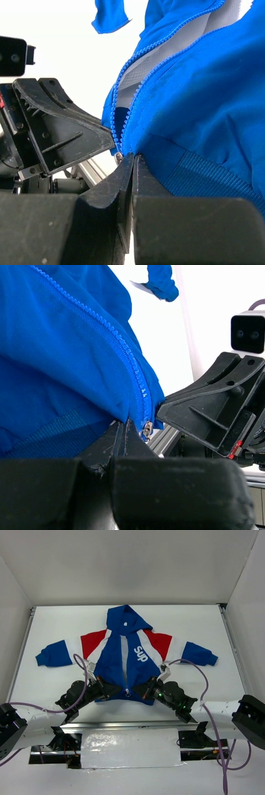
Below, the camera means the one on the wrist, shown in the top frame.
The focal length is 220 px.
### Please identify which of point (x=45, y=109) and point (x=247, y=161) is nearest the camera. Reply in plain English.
It looks like point (x=247, y=161) is nearer.

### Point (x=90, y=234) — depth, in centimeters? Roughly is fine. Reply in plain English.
It's roughly 4 cm from the lens.

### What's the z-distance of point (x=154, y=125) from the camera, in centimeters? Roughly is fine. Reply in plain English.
It's 14 cm away.

